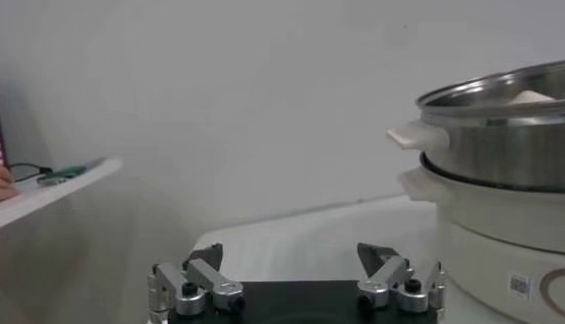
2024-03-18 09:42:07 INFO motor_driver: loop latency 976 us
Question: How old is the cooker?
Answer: I can't tell its age from the photo.

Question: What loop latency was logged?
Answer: The logged loop latency was 976 us.

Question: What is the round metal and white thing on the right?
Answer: An electric cooker with a steamer

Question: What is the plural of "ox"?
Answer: Oxen

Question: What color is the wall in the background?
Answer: The wall is a plain light gray or off-white.

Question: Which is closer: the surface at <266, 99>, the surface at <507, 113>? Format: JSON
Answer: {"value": "surface at <507, 113>"}

